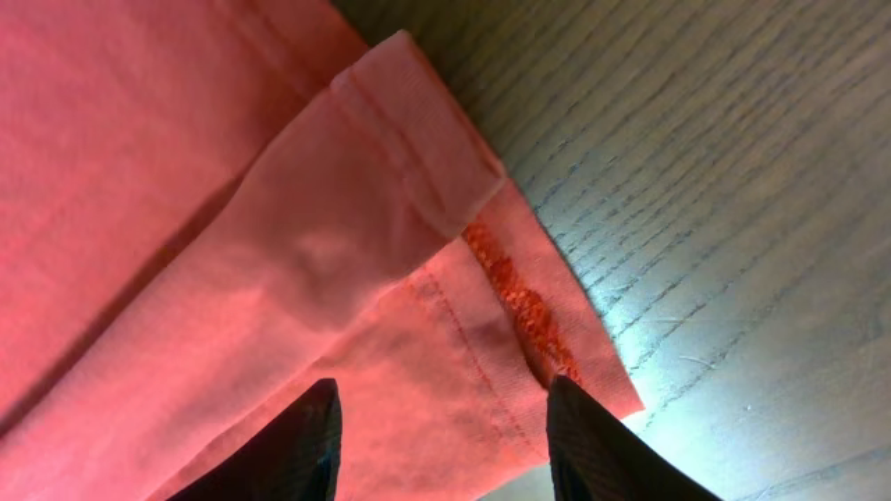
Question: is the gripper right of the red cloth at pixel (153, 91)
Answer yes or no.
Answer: yes

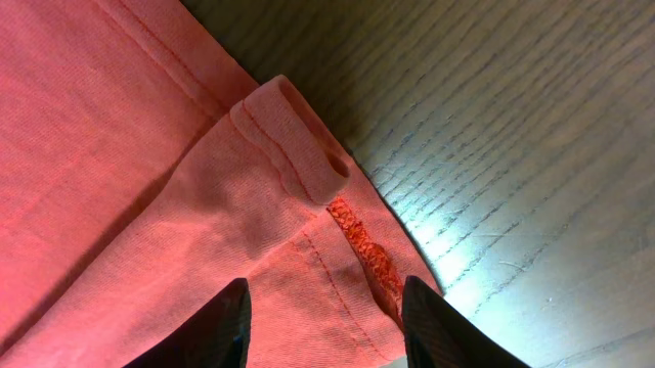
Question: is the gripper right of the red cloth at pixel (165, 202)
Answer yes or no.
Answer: yes

